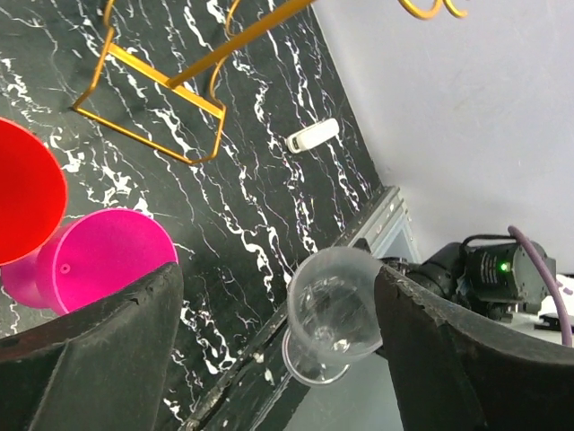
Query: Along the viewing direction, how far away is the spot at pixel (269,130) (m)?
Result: Somewhere near 0.603 metres.
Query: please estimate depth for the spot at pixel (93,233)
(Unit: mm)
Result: 286 millimetres, roughly.
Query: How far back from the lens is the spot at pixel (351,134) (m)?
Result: About 0.771 metres from the camera.
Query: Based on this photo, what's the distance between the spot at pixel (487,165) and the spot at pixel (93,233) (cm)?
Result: About 69.8 centimetres, straight-line.
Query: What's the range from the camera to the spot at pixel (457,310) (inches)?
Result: Roughly 3.7 inches from the viewpoint.
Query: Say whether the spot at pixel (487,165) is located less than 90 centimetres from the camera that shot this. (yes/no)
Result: yes
